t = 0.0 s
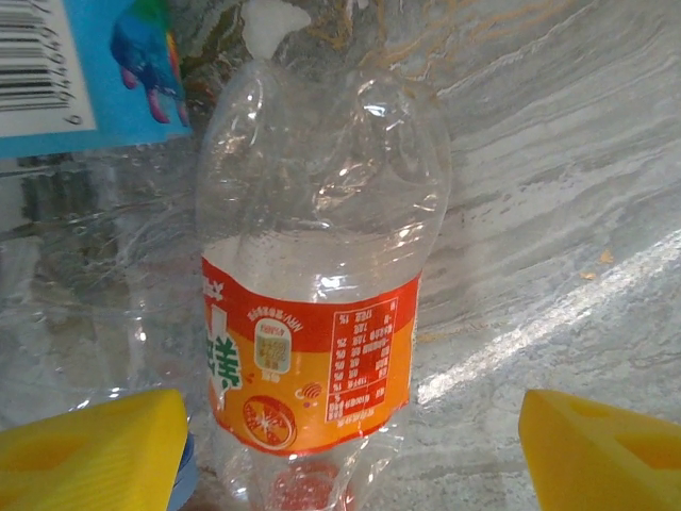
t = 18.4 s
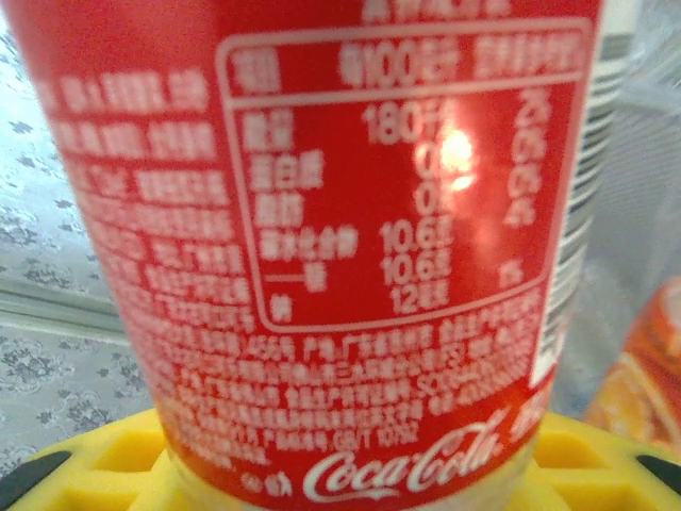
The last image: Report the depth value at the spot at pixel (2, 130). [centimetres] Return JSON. {"result_cm": 33.1}
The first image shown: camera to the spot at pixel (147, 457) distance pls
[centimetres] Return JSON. {"result_cm": 7.8}
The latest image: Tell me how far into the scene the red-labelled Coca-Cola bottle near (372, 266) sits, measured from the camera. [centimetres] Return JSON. {"result_cm": 4.1}
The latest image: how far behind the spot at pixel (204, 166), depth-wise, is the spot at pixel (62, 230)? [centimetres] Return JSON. {"result_cm": 38.5}
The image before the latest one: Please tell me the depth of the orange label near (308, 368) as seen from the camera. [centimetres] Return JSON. {"result_cm": 9.1}
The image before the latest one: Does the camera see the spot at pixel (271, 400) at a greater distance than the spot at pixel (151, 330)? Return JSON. {"result": false}
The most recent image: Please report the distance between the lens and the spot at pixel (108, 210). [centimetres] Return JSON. {"result_cm": 4.5}
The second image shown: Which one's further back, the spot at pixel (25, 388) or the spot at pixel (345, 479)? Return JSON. {"result": "spot at pixel (25, 388)"}
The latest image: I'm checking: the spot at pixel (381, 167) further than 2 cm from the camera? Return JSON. {"result": true}
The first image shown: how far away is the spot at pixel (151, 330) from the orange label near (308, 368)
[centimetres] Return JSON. {"result_cm": 9.6}
